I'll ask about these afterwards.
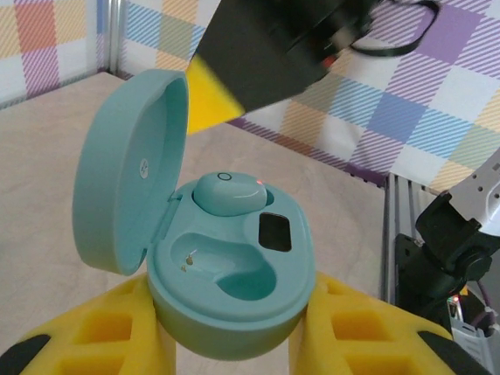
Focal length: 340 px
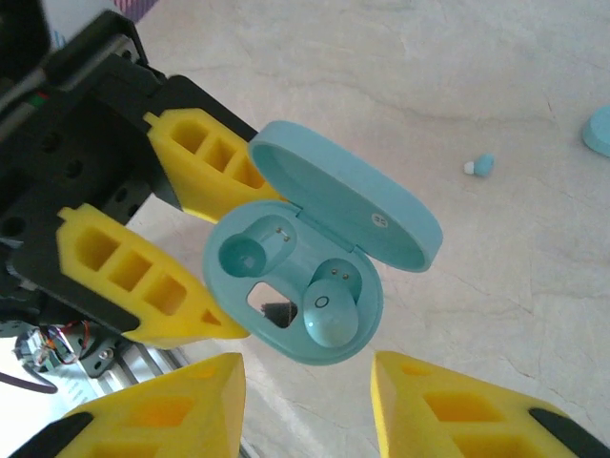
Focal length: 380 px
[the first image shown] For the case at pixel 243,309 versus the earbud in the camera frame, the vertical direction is down.
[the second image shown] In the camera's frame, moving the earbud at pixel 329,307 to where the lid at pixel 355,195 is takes 0.7cm to the right, 3.0cm up and 0.2cm back.
